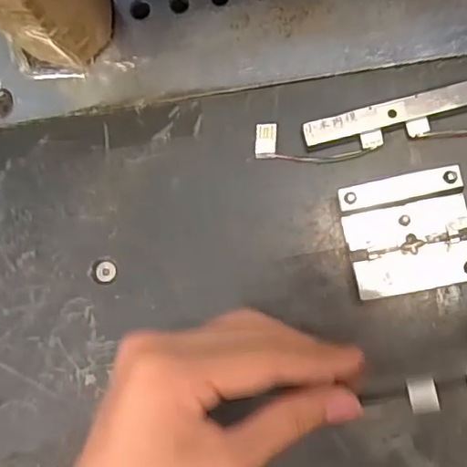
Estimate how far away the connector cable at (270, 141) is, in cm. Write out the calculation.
Opposite edges: (255, 136), (381, 146)
True size ~ 7.1 cm
Size in the image = sqrt((381 - 255)**2 + (146 - 136)**2) = 126 px
Focal length ~ 570 px
Depth = focal length * true size / size in the image = 570 * 7.1 / 126 = 32.1 cm
